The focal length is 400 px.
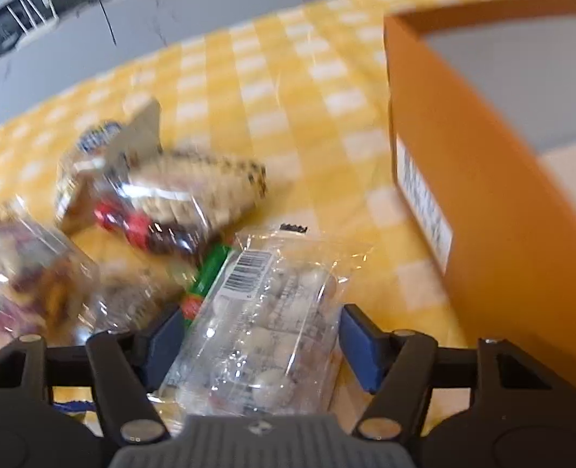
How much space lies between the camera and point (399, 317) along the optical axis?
19.5cm

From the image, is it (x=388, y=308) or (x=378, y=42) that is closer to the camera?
(x=388, y=308)

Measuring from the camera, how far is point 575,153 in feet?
0.75

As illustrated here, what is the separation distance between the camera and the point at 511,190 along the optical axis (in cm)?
10.2

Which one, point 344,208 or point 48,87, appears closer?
point 344,208

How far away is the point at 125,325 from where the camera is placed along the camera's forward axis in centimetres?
18.5

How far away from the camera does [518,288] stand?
0.11 metres

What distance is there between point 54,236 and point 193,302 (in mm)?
91

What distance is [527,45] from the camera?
0.572 ft

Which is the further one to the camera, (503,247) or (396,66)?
(396,66)

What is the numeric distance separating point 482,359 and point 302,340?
0.10 m

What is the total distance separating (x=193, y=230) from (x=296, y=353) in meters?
0.09

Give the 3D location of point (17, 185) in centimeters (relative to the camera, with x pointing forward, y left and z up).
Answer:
(35.4, 28.1, 4.9)

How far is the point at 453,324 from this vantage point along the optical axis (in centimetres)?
18.5

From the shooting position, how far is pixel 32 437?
0.157 ft

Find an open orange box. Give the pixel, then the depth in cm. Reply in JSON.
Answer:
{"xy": [512, 231], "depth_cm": 10.8}

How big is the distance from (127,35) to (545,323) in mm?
1540

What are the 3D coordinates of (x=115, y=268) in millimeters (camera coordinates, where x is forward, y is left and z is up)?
(250, 113, -23)
